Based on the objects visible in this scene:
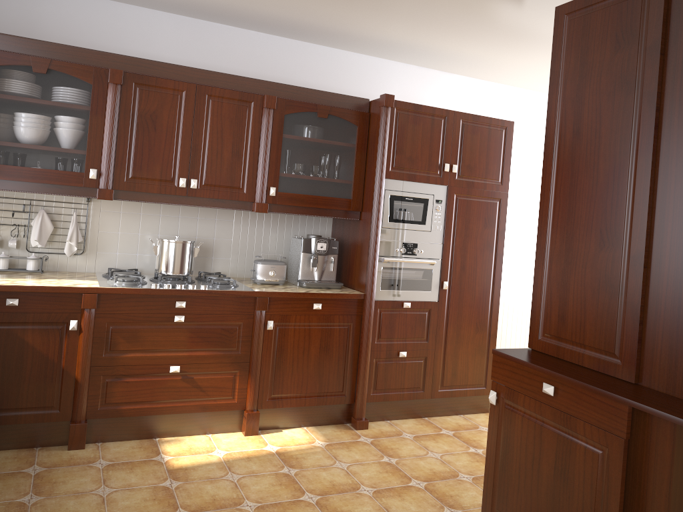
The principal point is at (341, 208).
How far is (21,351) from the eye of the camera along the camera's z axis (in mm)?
2863

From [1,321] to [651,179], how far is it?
2868mm

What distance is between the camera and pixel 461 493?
282cm

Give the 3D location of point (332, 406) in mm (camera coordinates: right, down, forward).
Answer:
(-55, 1201, 3583)

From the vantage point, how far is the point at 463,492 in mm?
2827

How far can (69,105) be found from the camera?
3035 mm

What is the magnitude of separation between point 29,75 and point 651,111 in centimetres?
280

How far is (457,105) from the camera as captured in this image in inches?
180

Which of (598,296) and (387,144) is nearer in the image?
(598,296)

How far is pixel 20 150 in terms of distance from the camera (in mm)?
2947

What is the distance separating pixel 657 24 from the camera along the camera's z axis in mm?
1974

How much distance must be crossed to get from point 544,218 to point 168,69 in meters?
2.13

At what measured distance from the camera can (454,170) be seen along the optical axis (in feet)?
12.7

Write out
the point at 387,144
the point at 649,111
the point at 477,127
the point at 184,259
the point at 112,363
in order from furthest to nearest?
the point at 477,127 > the point at 387,144 > the point at 184,259 > the point at 112,363 > the point at 649,111

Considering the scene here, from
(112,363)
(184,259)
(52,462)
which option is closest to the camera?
(52,462)

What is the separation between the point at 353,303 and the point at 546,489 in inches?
68.4

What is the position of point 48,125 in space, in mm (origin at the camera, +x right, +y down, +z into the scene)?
(-1490, -426, 2996)

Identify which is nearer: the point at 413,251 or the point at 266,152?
the point at 266,152

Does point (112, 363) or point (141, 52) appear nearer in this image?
point (112, 363)

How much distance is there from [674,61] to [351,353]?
2392mm

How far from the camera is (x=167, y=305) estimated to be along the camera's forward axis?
10.3 ft

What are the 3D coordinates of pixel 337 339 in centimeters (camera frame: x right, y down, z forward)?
(-3, 79, 356)

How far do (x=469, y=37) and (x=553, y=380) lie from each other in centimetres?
232
